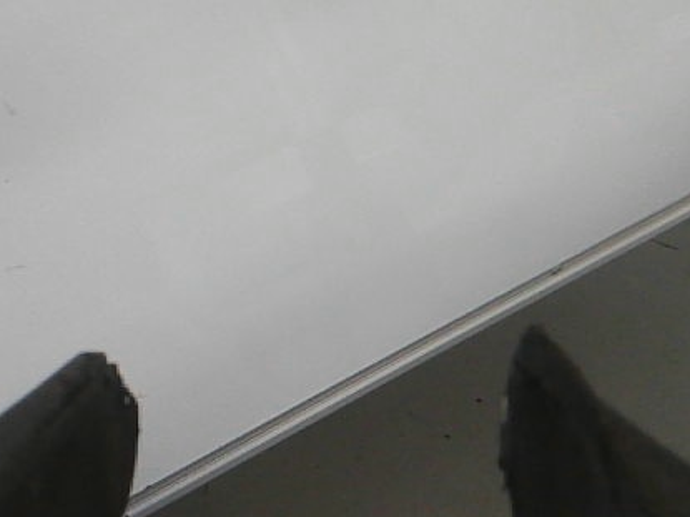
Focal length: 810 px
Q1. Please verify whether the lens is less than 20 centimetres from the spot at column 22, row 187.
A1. No

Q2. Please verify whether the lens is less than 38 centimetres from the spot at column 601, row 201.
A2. No

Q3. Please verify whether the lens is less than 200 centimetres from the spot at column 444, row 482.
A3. Yes

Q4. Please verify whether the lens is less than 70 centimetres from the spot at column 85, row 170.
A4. Yes

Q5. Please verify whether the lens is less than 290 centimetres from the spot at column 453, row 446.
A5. Yes

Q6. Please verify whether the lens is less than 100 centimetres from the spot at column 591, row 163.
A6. Yes

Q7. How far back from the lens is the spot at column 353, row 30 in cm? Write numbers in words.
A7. Thirty-six centimetres

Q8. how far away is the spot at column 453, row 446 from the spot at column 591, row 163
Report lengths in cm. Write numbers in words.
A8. Seventy-six centimetres

